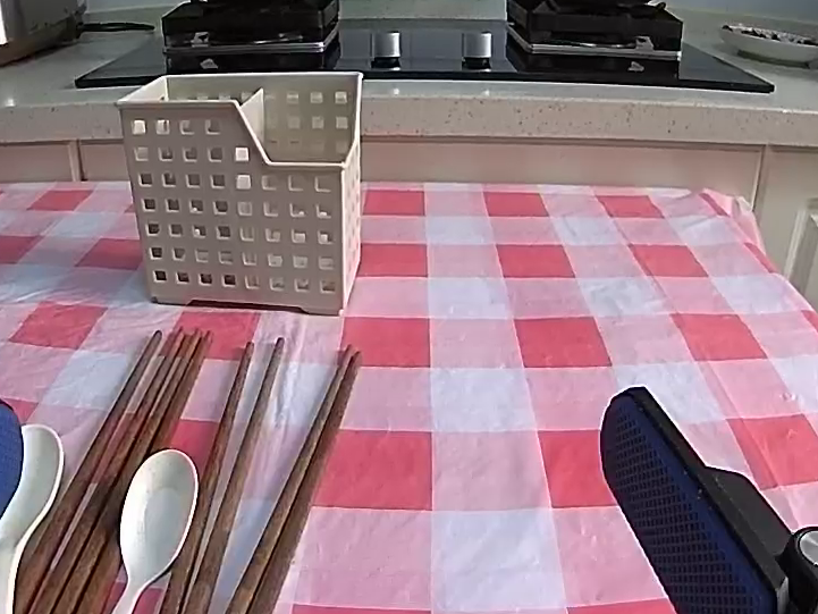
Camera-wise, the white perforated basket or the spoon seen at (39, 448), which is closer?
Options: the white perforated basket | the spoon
the spoon
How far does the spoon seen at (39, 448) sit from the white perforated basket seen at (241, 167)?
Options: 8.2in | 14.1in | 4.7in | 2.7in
8.2in
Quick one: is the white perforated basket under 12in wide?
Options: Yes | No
Yes
